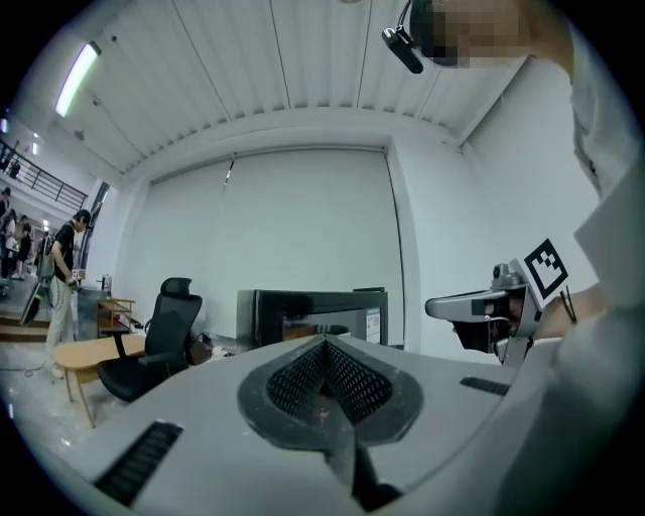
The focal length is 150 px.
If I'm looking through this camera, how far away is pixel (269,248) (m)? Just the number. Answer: 1.27
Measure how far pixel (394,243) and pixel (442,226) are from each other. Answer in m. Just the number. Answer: 0.43
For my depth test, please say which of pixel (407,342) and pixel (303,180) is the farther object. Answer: pixel (303,180)
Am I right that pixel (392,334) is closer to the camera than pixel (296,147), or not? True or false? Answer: true
